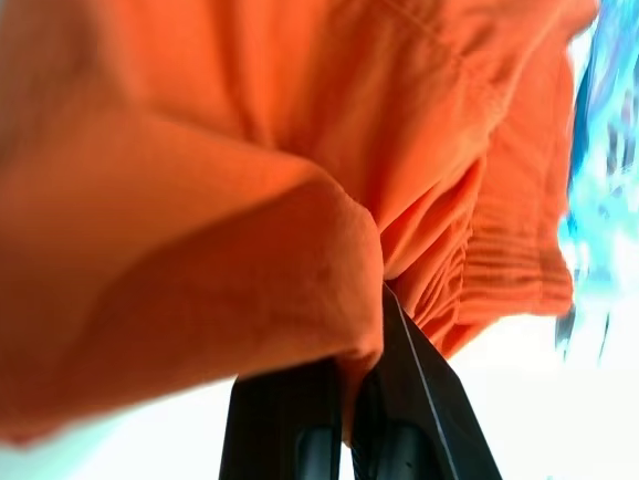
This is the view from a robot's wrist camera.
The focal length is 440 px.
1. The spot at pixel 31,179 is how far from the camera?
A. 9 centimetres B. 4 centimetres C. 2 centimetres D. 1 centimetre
A
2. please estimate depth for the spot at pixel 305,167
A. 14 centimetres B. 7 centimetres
B
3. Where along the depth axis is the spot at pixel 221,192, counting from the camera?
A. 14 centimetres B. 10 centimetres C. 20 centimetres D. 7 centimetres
D
